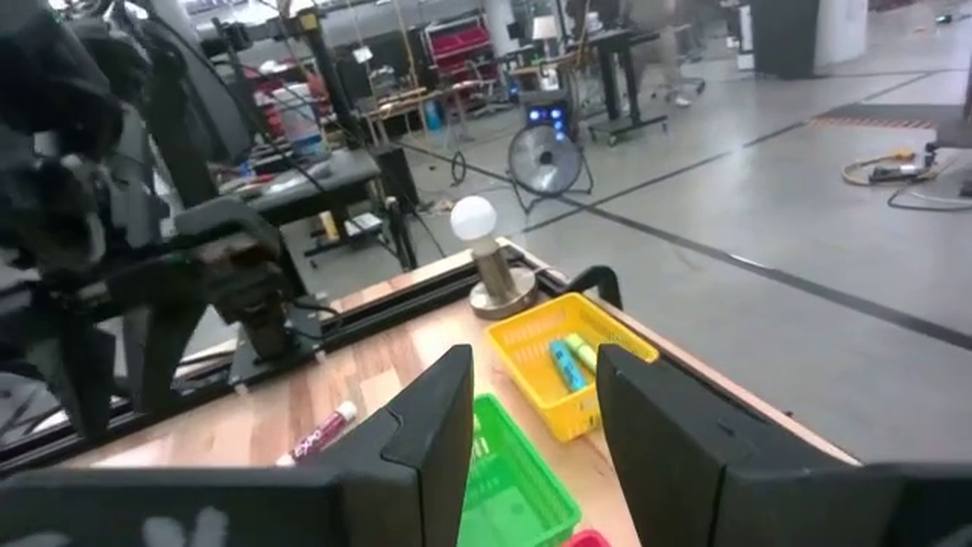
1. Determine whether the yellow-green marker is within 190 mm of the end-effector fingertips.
Nope
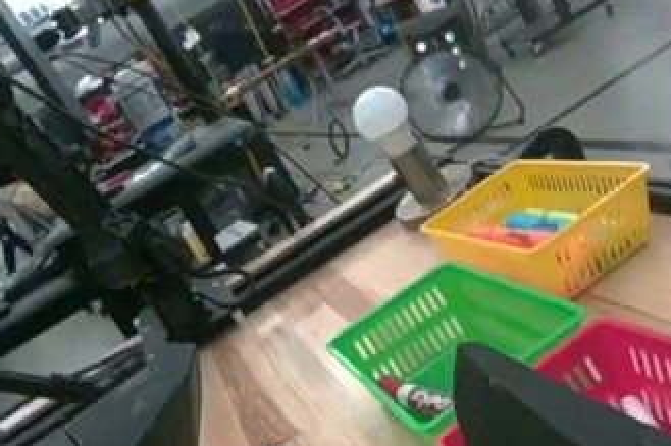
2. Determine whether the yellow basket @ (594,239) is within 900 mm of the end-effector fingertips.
Yep
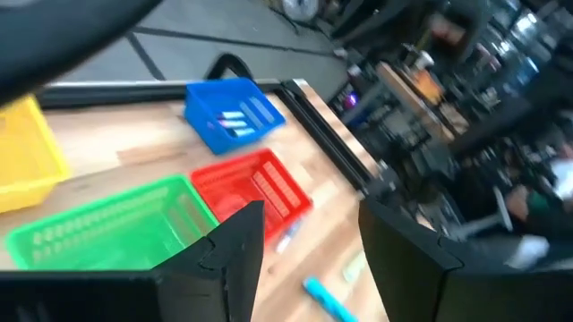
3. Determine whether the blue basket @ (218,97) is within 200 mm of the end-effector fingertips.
Nope
